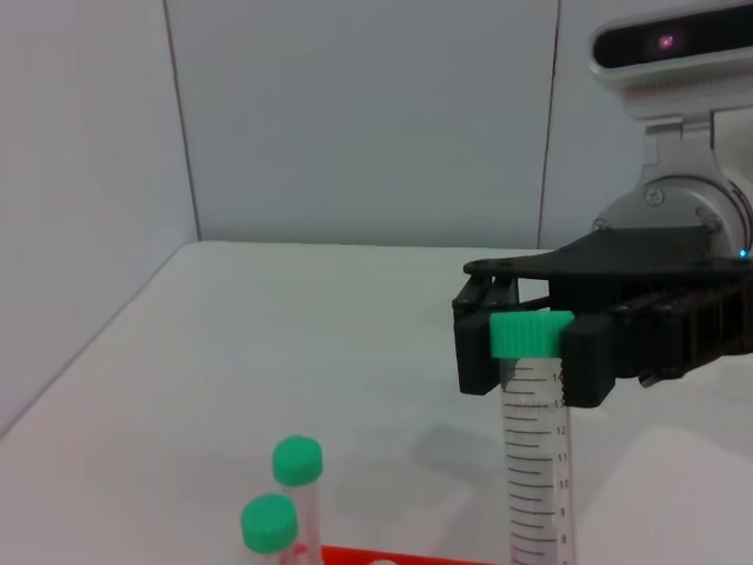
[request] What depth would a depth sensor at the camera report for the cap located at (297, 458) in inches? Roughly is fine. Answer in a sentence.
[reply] Its depth is about 12 in.
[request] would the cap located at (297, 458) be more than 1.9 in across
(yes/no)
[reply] No.
